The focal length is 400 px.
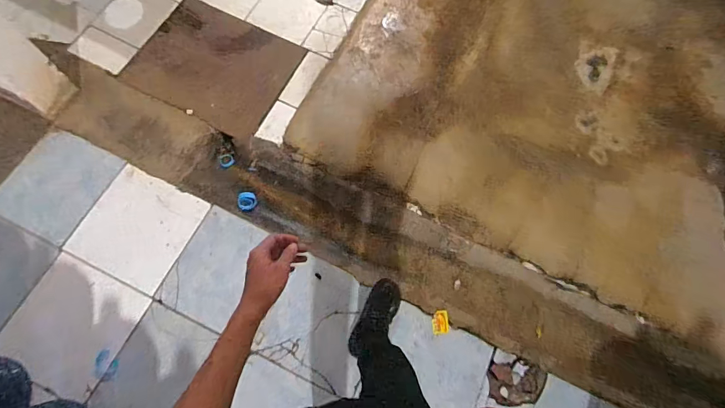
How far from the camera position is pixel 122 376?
136.4 centimetres

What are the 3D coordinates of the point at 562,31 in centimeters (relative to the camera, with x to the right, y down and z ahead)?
(97.9, -84.1, 196.3)

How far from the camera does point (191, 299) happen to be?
149.1cm

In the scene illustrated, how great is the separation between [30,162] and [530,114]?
2.096 meters

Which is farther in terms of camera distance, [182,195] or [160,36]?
[160,36]

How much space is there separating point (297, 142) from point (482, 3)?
126.3 centimetres

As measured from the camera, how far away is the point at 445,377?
58.07 inches

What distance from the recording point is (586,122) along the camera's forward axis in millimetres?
1796

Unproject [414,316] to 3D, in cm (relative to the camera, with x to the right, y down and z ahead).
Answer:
(19.5, 41.9, 149.3)

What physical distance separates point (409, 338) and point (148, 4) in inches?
76.08

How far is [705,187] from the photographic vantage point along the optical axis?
5.488 feet

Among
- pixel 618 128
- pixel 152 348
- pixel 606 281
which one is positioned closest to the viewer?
pixel 152 348

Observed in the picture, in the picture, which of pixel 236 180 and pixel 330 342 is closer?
pixel 330 342

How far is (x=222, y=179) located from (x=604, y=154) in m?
1.658

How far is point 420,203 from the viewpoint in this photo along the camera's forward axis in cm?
164.0

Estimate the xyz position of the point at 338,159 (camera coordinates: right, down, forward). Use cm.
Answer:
(-9.9, -18.8, 169.1)

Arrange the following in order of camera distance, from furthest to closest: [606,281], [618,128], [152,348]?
1. [618,128]
2. [606,281]
3. [152,348]

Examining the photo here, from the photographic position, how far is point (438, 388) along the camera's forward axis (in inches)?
57.49

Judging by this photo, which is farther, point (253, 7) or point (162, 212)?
point (253, 7)

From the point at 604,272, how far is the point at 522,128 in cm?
67.8

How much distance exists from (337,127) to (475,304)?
36.00 inches

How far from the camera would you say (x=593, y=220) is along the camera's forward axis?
1667 millimetres

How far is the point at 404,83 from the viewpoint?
5.925 ft
